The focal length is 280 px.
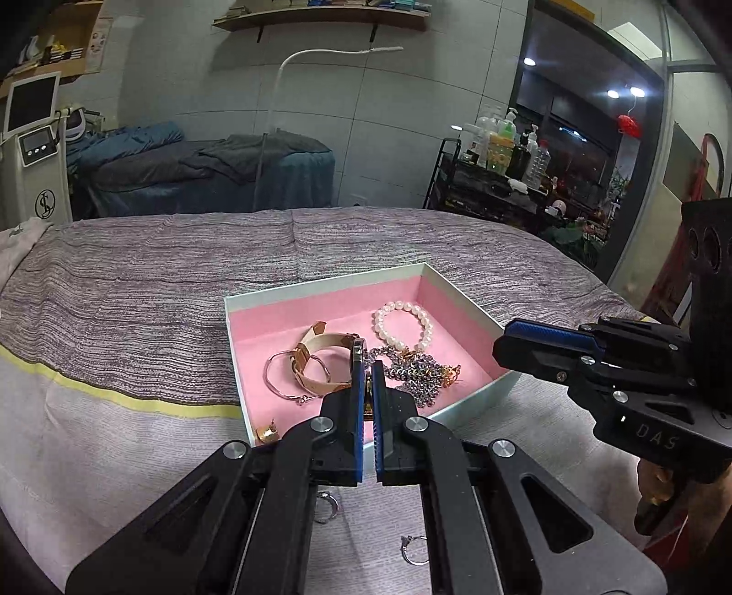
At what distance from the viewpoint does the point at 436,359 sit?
0.790ft

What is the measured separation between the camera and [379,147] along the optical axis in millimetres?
1286

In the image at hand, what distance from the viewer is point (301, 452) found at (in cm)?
6.6

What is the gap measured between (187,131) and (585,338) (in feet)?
7.124

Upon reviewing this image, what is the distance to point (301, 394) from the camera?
7.75 inches

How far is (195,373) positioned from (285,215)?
13.72 inches

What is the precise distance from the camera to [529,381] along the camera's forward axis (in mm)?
220

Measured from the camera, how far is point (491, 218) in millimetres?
809

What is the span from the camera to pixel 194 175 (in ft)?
2.514

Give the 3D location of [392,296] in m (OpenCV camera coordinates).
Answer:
(0.028, 0.001, 0.286)

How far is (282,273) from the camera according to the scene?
0.321 m

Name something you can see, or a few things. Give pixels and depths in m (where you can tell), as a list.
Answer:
- pearl bracelet (403, 323)
- gold earring (266, 433): 0.163 m
- silver chain (421, 375)
- thin bangle (277, 380)
- tan-strap watch (316, 362): 0.224 m

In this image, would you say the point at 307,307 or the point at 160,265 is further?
the point at 160,265

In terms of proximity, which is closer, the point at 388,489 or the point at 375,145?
the point at 388,489

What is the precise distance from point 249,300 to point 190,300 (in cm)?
9.4

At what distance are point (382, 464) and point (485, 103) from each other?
1493 mm

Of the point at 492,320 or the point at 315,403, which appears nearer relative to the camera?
the point at 315,403

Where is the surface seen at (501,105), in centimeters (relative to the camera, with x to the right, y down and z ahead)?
(66.2, -92.3, 102.1)
